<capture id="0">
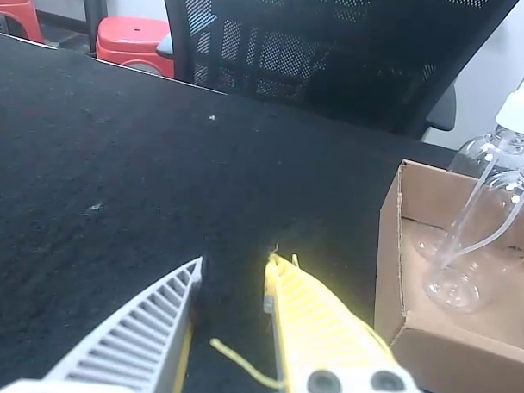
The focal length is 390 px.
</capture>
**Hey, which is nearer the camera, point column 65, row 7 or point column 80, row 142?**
point column 80, row 142

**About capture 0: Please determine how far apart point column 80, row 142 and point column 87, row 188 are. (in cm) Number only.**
5.8

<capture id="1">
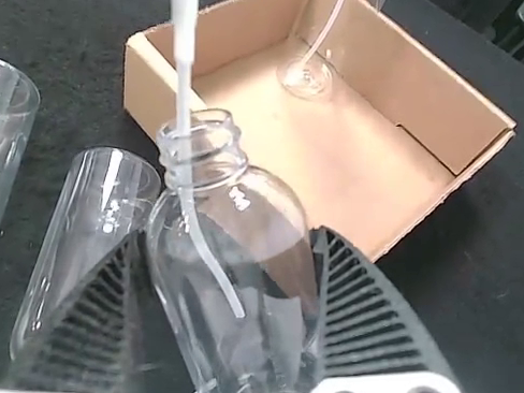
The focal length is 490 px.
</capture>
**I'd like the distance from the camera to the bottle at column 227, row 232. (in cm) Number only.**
11.0

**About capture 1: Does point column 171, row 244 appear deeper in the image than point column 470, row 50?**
no

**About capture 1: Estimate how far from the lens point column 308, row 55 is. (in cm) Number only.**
31.4

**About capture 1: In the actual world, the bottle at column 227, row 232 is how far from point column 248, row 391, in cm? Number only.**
3.8

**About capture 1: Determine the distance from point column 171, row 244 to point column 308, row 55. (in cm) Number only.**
23.3

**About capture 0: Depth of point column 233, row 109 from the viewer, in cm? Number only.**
40.5

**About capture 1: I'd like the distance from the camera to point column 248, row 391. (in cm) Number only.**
11.6

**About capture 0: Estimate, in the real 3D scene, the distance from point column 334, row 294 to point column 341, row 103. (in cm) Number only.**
41.6

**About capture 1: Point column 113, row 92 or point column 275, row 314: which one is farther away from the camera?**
point column 113, row 92

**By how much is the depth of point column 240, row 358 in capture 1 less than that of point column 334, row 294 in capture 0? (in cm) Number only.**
14.2

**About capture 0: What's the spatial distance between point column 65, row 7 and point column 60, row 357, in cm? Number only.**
175.7

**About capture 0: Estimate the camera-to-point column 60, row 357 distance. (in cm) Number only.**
19.4

